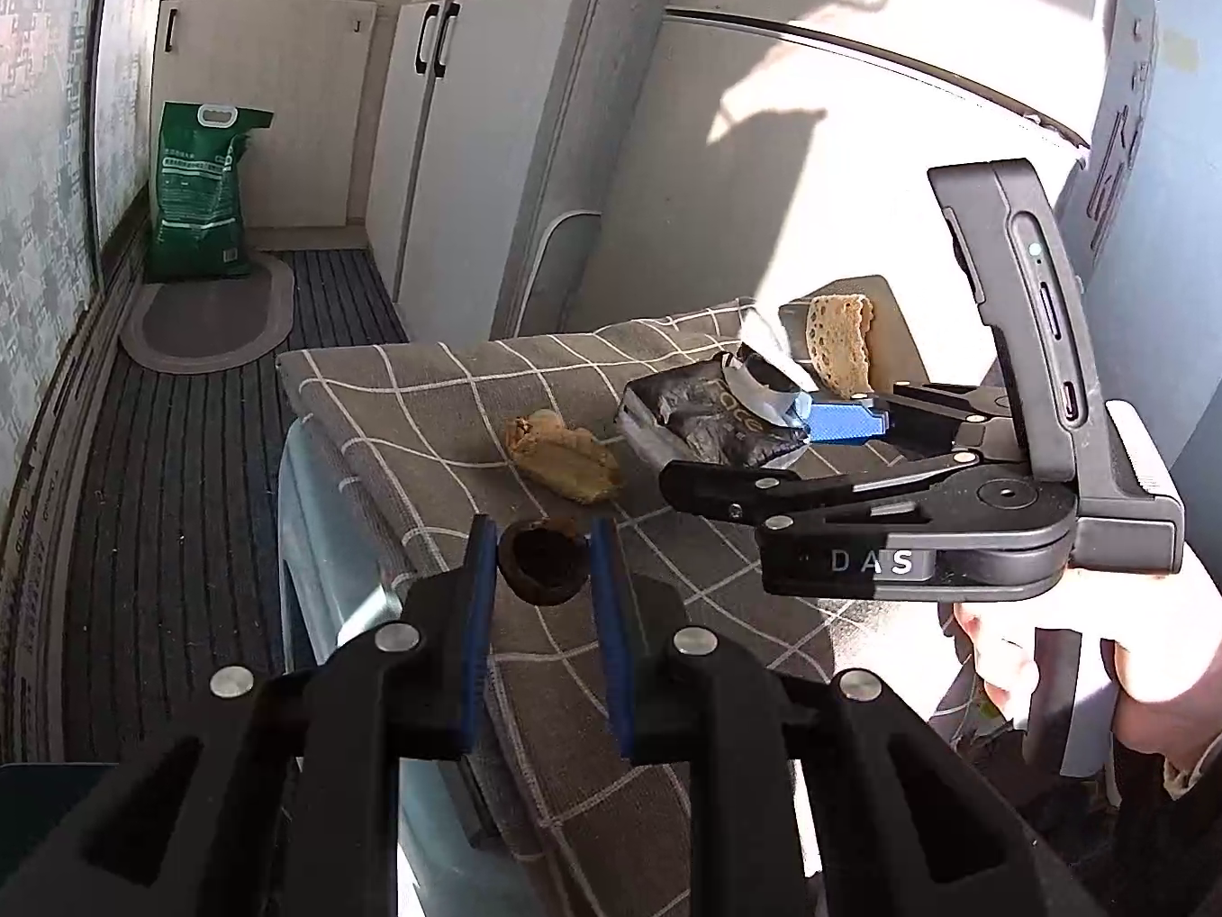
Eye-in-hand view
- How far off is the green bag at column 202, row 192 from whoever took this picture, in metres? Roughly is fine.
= 1.02
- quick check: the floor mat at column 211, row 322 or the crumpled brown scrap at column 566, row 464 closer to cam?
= crumpled brown scrap
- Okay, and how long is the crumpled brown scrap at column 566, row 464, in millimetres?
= 52
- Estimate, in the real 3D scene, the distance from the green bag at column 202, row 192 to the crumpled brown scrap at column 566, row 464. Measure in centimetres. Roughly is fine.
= 122
